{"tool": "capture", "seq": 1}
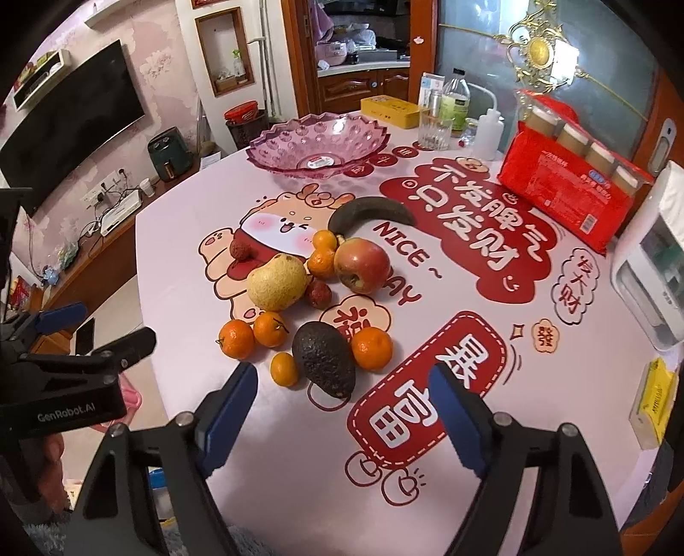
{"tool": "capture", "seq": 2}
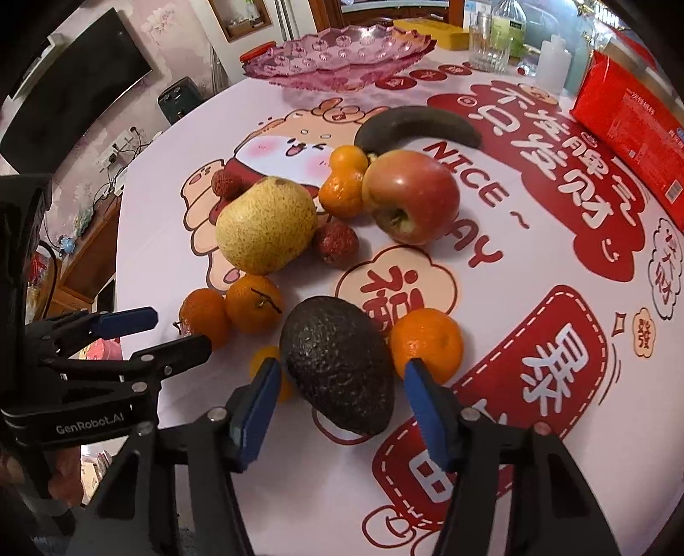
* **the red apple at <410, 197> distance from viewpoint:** 5 inches.
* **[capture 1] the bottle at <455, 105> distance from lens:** 19 inches.
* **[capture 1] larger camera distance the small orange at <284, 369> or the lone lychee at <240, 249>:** The lone lychee.
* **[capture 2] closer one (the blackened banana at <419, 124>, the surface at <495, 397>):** The surface at <495, 397>.
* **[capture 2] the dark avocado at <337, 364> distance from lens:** 5 inches.
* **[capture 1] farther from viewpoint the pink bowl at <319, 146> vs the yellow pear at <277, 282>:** The pink bowl.
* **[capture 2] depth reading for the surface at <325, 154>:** 9 inches.
